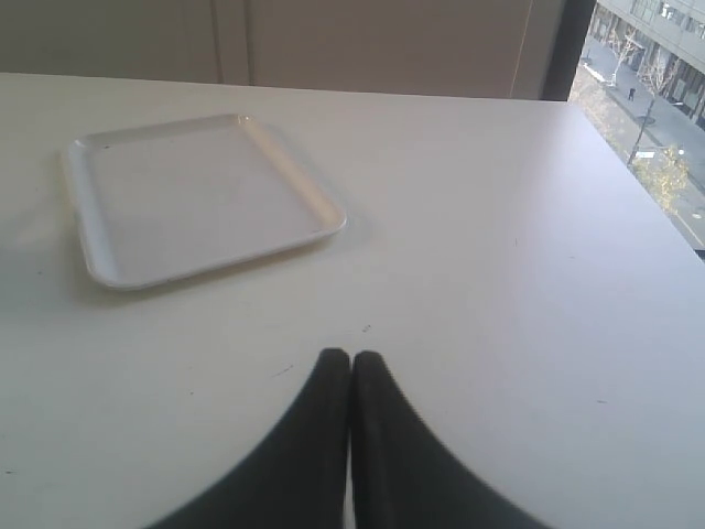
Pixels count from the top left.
Say the depth of the spot at (674, 495). (Unit: millimetres) Roughly is fine. Leave out the unit. 269
Say the depth of the spot at (261, 225). (Unit: millimetres) Roughly is fine. Leave out the unit. 450
Say the depth of the spot at (454, 36). (Unit: millimetres) Roughly is fine. Leave out the unit. 727
Say the depth of the spot at (490, 387). (Unit: millimetres) Roughly is fine. Leave out the unit. 321
Say the depth of the spot at (335, 22). (Unit: millimetres) Roughly is fine. Leave out the unit. 707
Say the depth of the spot at (669, 248). (Unit: millimetres) Roughly is fine. Leave out the unit. 441
Taking depth into account, what's the distance between the spot at (643, 436) and the spot at (261, 225)? (Unit: millimetres) Roughly is fine. Leave out the unit. 303
